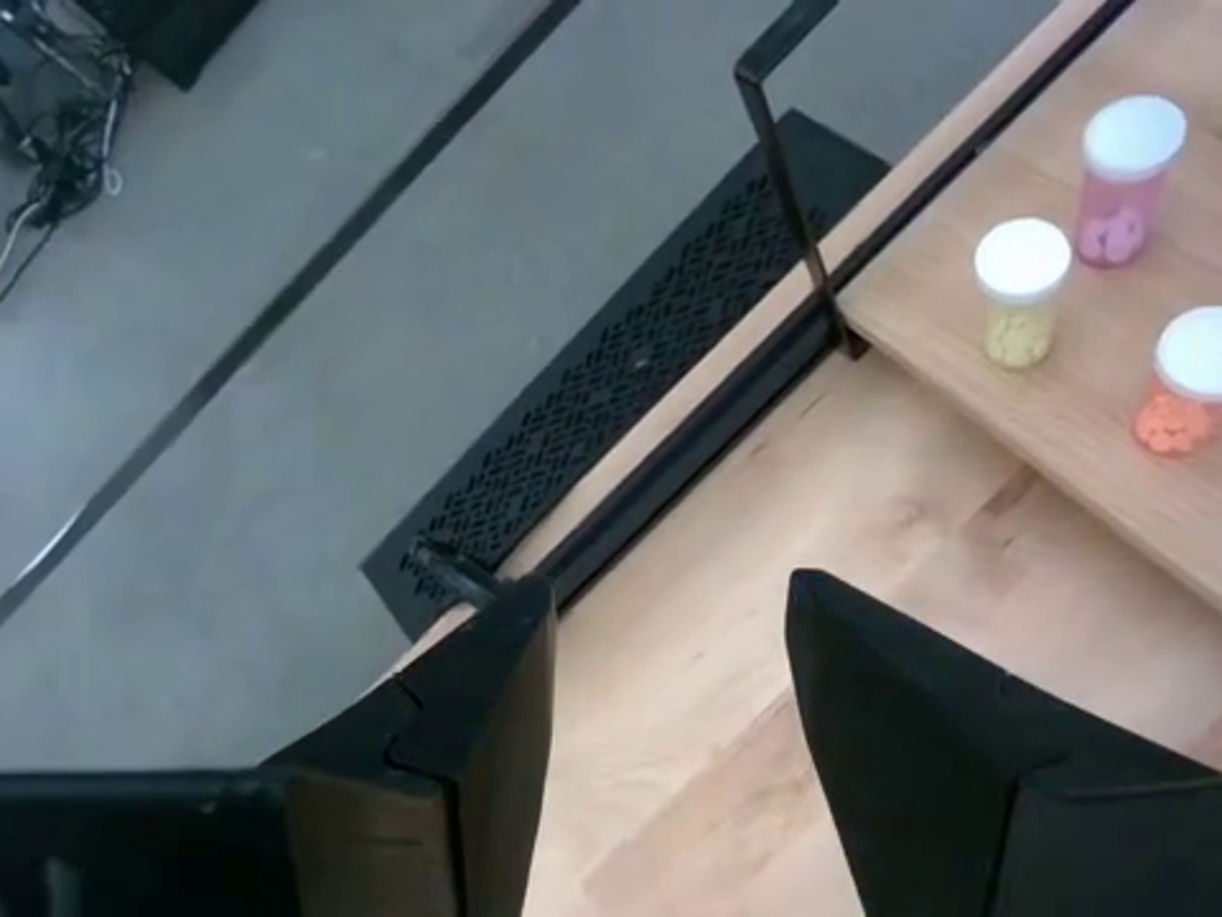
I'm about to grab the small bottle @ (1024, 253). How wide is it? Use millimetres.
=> My estimate is 24 millimetres.
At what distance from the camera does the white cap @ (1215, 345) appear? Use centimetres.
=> Depth: 22.0 centimetres.
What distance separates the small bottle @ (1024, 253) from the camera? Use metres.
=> That's 0.248 metres.
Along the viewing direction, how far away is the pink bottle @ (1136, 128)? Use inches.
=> Roughly 9.7 inches.
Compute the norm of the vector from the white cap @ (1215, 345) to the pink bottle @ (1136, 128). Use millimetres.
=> Around 74 millimetres, point to point.
